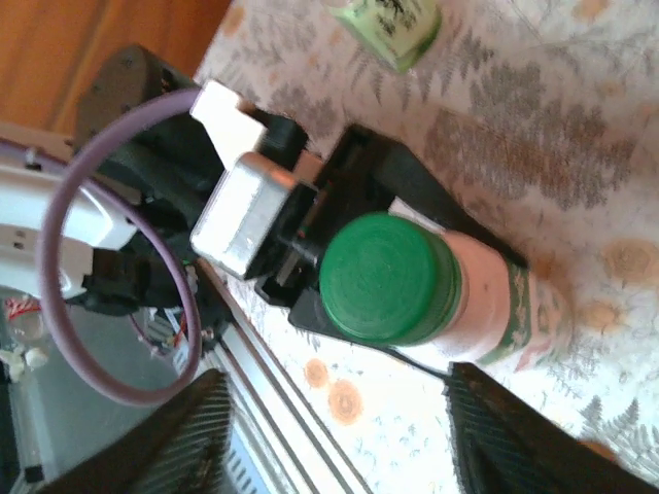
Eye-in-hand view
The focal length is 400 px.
A robot must reject the incorrect claim about distance to the camera. Which does it reject: the pale green label at pixel (388, 26) is nearer or the cap at pixel (388, 276) is nearer?
Answer: the pale green label is nearer
Sorting items by how far they are from the camera, farthest first, does the cap at pixel (388, 276) come after the pale green label at pixel (388, 26)?
Answer: yes
